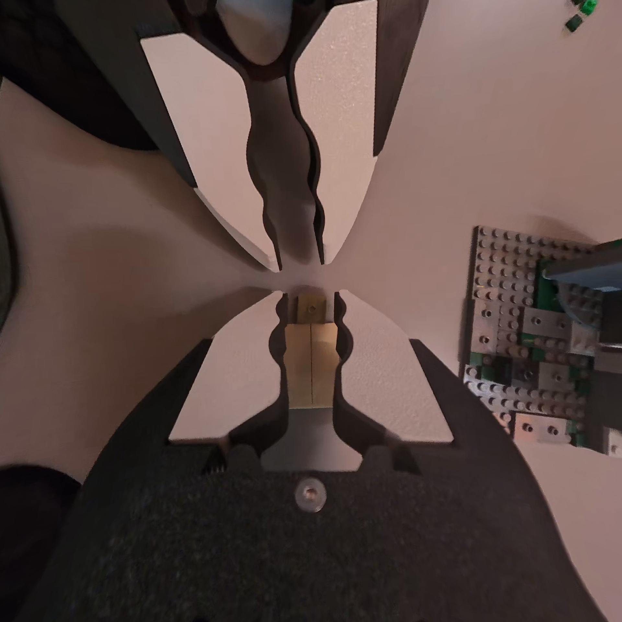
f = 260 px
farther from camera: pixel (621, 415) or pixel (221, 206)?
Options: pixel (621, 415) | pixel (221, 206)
pixel (621, 415)
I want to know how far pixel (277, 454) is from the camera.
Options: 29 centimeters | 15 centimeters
15 centimeters
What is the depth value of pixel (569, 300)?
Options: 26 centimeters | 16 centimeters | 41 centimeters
16 centimeters
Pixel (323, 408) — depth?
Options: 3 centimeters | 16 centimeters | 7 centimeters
16 centimeters
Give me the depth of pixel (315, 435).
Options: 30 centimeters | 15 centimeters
15 centimeters
